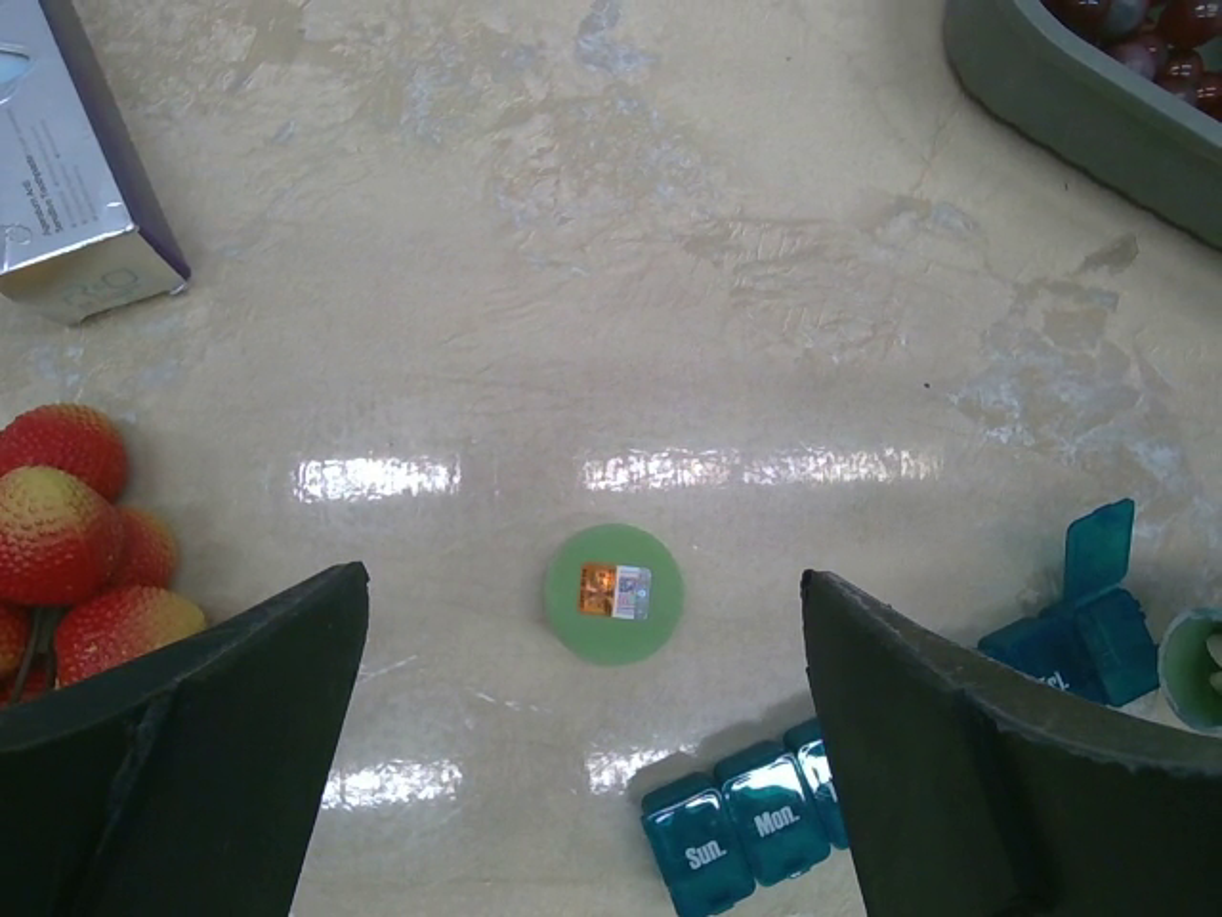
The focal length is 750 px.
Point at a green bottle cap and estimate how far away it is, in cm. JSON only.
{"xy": [613, 587], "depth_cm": 25.9}
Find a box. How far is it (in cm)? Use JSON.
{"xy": [86, 239], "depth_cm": 23.3}
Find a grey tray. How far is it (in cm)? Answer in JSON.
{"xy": [1127, 132], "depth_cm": 27.8}
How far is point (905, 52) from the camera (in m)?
0.320
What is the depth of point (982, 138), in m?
0.318
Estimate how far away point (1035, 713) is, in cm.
7.9
